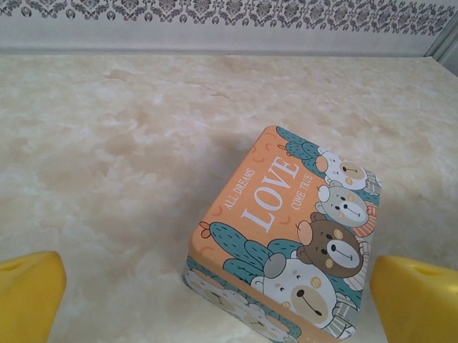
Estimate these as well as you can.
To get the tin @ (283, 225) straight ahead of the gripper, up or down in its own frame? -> down
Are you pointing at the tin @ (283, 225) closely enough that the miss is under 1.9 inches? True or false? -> false
